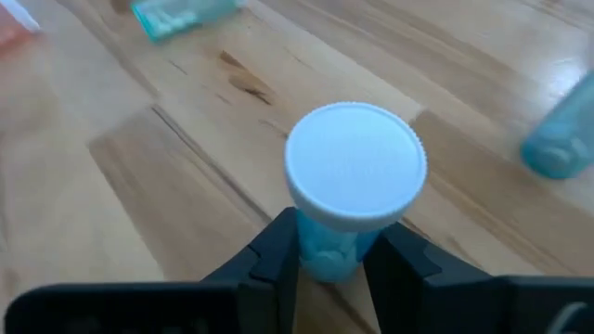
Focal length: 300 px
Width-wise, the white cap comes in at 0.025 m.
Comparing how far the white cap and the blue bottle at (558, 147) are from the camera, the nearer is the white cap.
